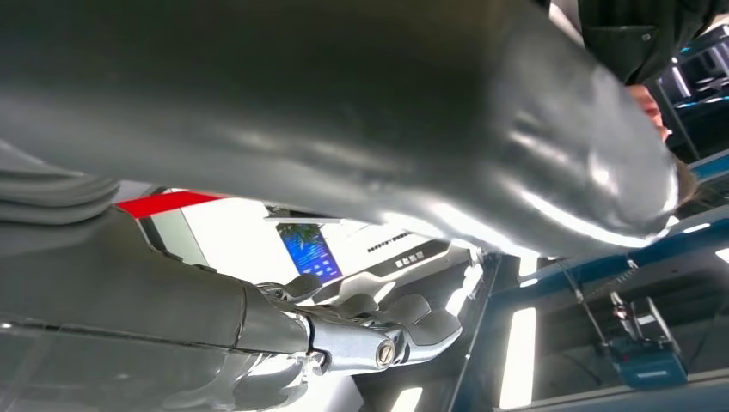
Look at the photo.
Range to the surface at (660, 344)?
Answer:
It's 1730 mm away.
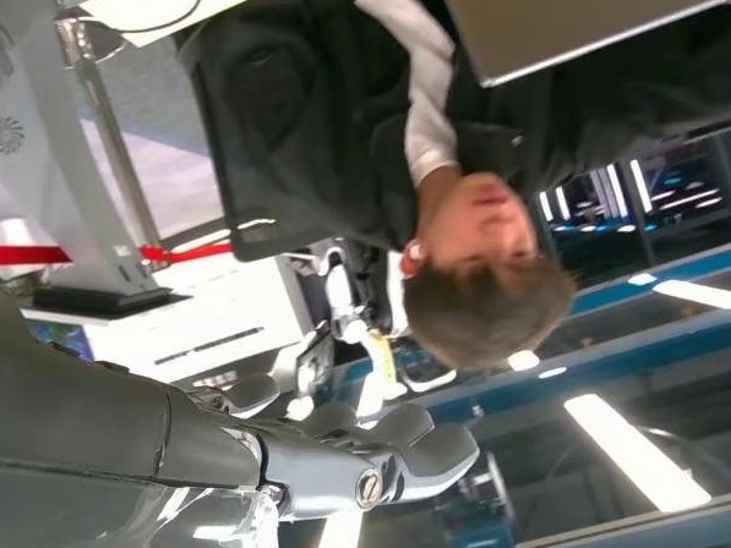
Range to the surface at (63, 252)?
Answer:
It's 1317 mm away.
